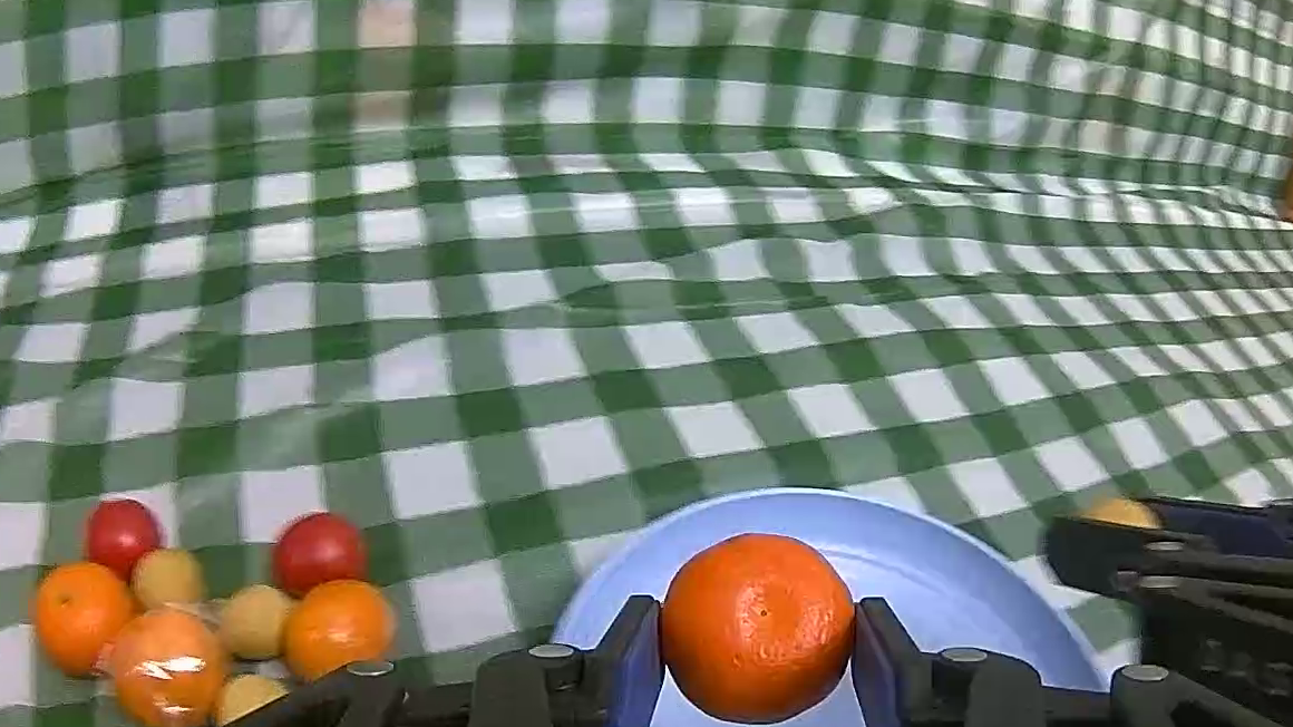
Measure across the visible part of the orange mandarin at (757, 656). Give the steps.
True size ≈ 3.3 cm
Edge pixels: (757, 534), (757, 723)
Apparent size = 723 − 534 = 189 px
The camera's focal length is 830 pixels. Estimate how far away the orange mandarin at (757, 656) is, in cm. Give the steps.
Depth = focal length × true size ÷ apparent size = 830 × 3.3 ÷ 189 = 14.5 cm
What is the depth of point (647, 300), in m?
0.419
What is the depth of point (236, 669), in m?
0.222
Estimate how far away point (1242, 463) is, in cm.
45.3
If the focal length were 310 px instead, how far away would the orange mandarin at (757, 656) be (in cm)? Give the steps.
Depth = focal length × true size ÷ apparent size = 310 × 3.3 ÷ 189 = 5.4 cm
